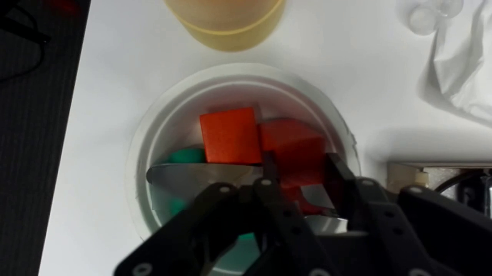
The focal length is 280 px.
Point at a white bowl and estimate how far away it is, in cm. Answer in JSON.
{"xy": [236, 85], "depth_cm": 18.7}
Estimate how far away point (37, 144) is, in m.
1.088
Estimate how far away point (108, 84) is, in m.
0.250
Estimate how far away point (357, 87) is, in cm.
23.7
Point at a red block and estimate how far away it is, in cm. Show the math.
Pixel: (296, 143)
Opposite edges: (274, 155), (324, 148)
Apparent size = √((324 − 274)² + (155 − 148)²) = 50 px
True size ≈ 3.0 cm
Depth = focal length × true size / apparent size = 280 × 3.0 / 50 = 16.8 cm
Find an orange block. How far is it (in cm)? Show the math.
Pixel: (229, 130)
Opposite edges: (204, 143), (257, 134)
Apparent size = √((257 − 204)² + (143 − 134)²) = 54 px
True size ≈ 3.8 cm
Depth = focal length × true size / apparent size = 280 × 3.8 / 54 = 19.7 cm
